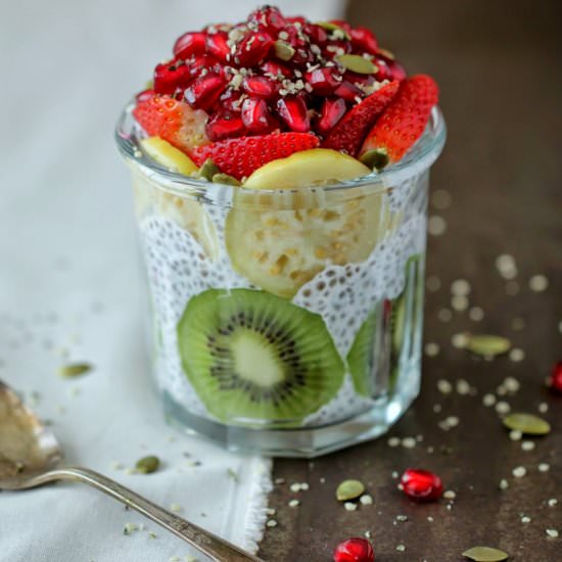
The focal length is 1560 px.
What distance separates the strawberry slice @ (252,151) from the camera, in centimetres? It's 38.9 centimetres away.
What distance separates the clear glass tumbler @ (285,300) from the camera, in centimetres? It's 40.3 centimetres away.
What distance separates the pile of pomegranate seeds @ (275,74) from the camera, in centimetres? It's 39.6 centimetres away.
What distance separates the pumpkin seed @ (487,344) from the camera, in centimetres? It's 47.8 centimetres away.
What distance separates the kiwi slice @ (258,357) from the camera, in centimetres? It's 41.5 centimetres away.
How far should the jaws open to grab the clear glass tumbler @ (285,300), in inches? 3.2 inches, roughly.
